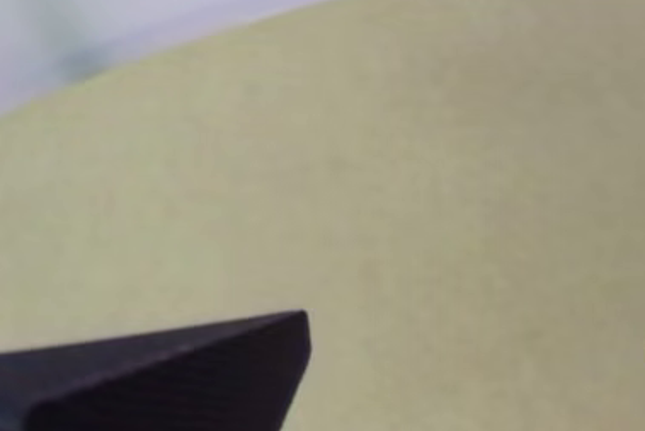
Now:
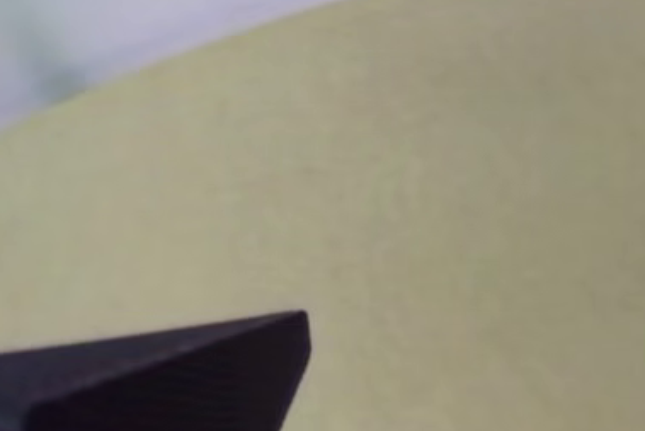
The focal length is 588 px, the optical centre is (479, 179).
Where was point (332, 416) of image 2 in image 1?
[356, 417]
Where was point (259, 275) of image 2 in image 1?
[284, 269]
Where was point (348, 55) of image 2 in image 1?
[381, 45]
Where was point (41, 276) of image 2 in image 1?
[55, 261]
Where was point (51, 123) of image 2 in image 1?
[71, 103]
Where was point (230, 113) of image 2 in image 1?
[258, 100]
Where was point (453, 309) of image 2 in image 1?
[483, 311]
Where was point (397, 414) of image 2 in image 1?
[422, 417]
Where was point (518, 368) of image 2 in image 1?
[546, 374]
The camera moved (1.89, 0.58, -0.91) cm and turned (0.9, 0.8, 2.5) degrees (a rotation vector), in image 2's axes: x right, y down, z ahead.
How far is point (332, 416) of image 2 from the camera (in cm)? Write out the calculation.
In image 1: (356, 417)
Lens distortion: too large to triangulate
Depth by eye ~ 35.1 cm
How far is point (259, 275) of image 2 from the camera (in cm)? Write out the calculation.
In image 1: (284, 269)
Lens distortion: too large to triangulate
Depth by eye ~ 38.4 cm
